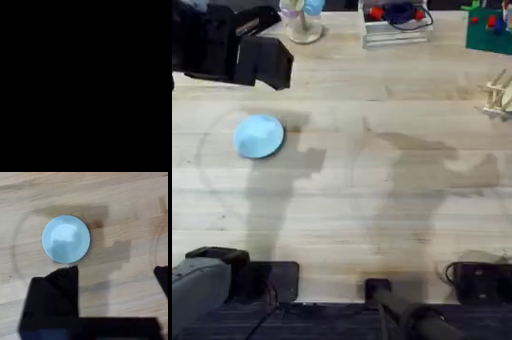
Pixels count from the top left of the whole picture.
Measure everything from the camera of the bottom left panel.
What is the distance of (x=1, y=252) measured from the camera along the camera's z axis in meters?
0.41

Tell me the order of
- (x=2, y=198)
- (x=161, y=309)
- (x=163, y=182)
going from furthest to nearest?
(x=161, y=309)
(x=163, y=182)
(x=2, y=198)

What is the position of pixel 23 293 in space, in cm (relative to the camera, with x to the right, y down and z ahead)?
(-15.3, 9.6, 42.8)

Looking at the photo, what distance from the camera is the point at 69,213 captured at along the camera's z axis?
0.41 meters

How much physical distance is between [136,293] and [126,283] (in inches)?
1.47

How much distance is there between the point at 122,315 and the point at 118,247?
0.19 m

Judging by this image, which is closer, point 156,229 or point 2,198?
point 2,198

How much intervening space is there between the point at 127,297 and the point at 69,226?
0.789 ft

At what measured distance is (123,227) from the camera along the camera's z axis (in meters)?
0.42

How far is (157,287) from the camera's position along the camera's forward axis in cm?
45.8

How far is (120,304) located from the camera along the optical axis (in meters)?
0.46

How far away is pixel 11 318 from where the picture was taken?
436mm

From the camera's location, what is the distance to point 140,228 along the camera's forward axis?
1.407 ft

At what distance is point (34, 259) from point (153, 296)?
327 mm

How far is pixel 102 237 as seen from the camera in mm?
424

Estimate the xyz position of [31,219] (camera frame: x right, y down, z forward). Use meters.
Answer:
(-0.124, -0.086, 0.401)

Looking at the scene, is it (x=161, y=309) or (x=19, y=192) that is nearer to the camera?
(x=19, y=192)
